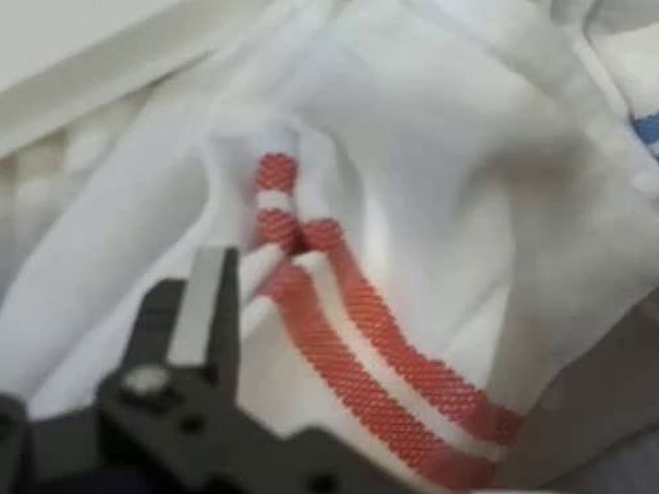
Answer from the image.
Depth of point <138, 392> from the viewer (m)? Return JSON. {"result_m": 0.113}
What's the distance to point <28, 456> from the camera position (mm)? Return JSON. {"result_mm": 103}
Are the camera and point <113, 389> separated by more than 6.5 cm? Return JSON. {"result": true}
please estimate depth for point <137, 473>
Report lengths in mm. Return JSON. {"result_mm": 111}
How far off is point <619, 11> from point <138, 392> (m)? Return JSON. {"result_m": 0.154}
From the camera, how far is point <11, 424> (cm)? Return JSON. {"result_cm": 10.6}
